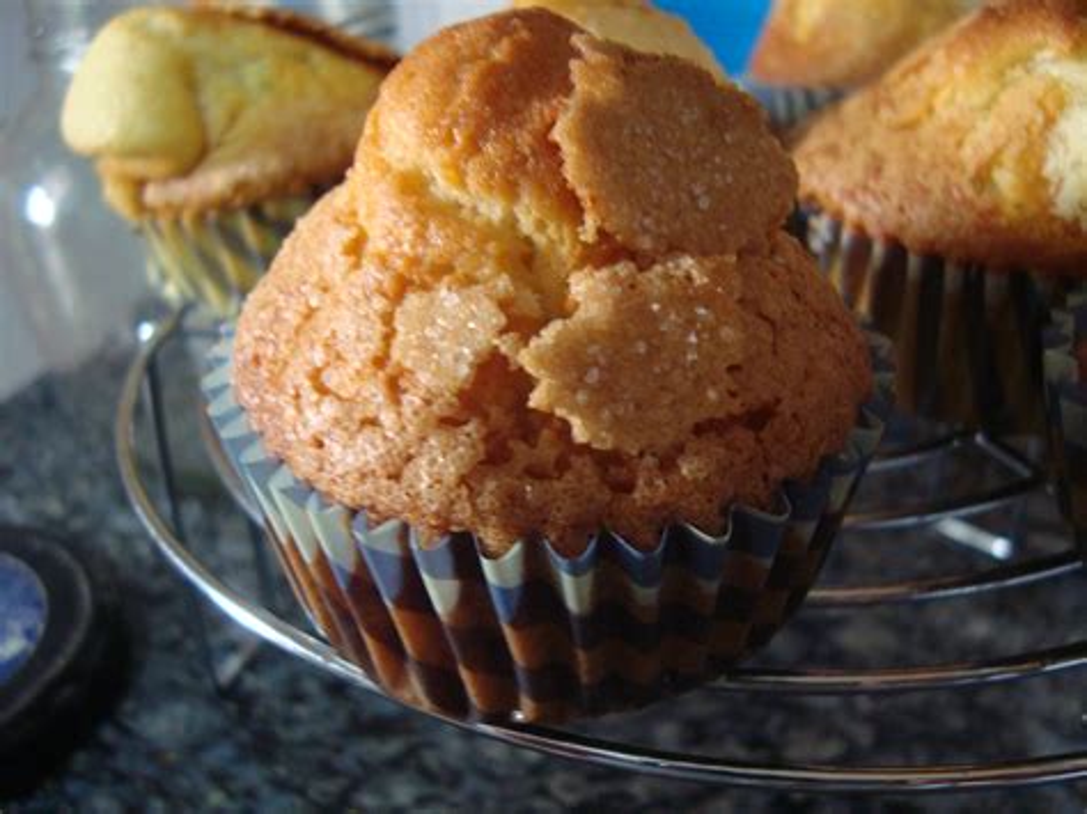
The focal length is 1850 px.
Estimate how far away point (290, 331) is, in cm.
21.2
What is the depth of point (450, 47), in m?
0.204
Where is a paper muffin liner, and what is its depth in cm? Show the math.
Pixel: (540, 590)
Opposite edges: (292, 583), (808, 583)
Apparent size = 808 - 292 = 516 px
Real size ~ 5.8 cm
Distance from the camera = focal length * real size / apparent size = 1850 * 5.8 / 516 = 20.8 cm
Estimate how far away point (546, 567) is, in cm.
19.7
